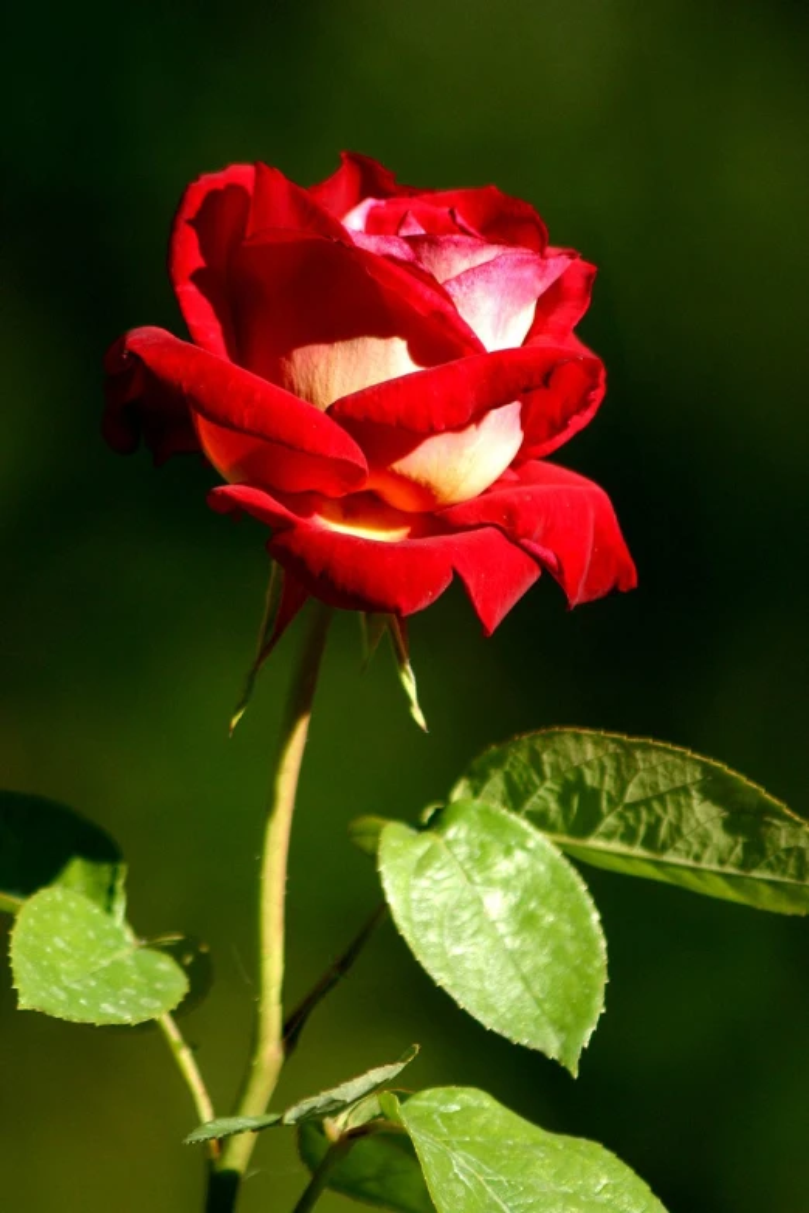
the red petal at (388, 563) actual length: 5.1 centimetres
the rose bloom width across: 9.5 centimetres
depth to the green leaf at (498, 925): 37.3 centimetres
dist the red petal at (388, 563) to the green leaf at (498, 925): 6.3 centimetres
